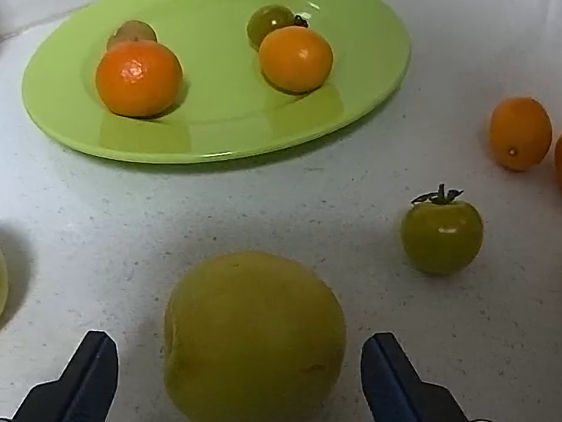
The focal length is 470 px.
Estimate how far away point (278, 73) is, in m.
0.216
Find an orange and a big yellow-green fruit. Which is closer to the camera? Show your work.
Orange: at (296, 60), depth ≈ 21.0 cm
Big yellow-green fruit: at (253, 329), depth ≈ 10.6 cm
Compare the depths: 10.6 < 21.0
Closer to the camera: big yellow-green fruit
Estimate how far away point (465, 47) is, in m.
0.264
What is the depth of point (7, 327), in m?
0.160
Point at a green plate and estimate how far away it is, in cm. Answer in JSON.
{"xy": [228, 115], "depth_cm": 22.0}
